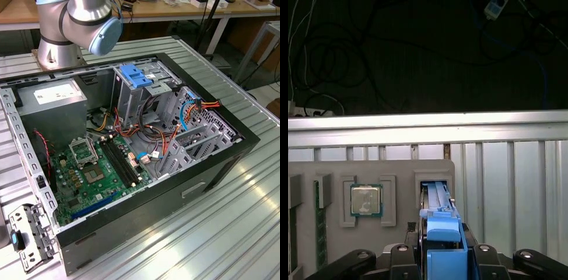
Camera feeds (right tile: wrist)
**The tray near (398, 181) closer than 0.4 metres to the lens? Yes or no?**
yes

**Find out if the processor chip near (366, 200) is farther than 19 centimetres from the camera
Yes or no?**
yes

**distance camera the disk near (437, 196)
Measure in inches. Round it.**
It's 8 inches away.

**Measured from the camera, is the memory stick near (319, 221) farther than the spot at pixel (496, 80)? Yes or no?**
no

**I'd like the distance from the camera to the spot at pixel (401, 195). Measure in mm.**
Looks like 275 millimetres.

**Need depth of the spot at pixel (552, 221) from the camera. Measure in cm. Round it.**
Looks like 29 centimetres.

